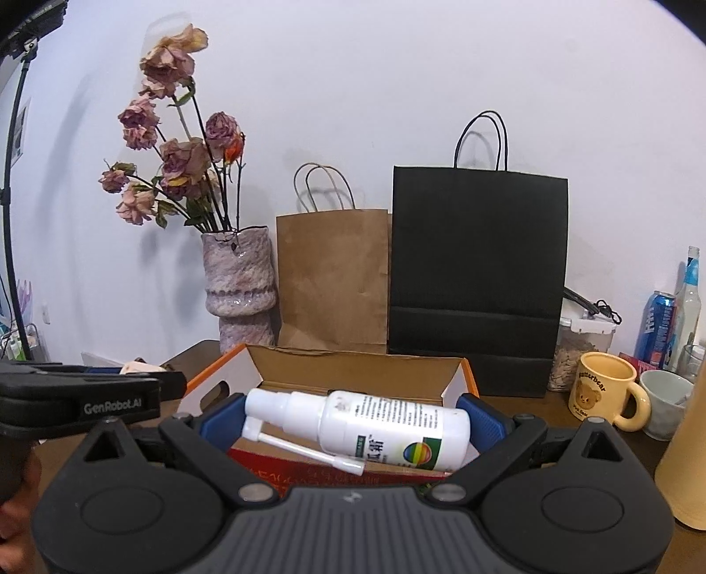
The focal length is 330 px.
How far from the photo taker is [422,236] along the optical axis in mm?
448

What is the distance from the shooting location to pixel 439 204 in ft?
1.408

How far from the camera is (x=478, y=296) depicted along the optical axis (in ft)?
1.463

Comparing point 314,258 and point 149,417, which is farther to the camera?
point 314,258

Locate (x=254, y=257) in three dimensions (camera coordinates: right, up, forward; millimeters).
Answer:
(-173, 107, 547)

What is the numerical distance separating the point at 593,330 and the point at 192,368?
70.6 cm

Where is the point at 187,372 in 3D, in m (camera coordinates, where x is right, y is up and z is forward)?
(-0.315, -0.102, 0.558)

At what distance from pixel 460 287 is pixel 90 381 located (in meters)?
0.442

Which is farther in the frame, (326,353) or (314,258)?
(314,258)

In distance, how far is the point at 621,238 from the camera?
0.446m

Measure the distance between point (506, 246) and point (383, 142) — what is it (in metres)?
0.286

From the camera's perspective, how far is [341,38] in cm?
46.5

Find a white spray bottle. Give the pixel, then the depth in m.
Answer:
(375,425), 0.118 m

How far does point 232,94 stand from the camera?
553mm

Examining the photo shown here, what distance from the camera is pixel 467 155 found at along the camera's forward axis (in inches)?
19.32

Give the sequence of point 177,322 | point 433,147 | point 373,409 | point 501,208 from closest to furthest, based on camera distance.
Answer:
1. point 373,409
2. point 501,208
3. point 433,147
4. point 177,322

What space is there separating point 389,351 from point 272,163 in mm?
427

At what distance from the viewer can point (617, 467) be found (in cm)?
5.1
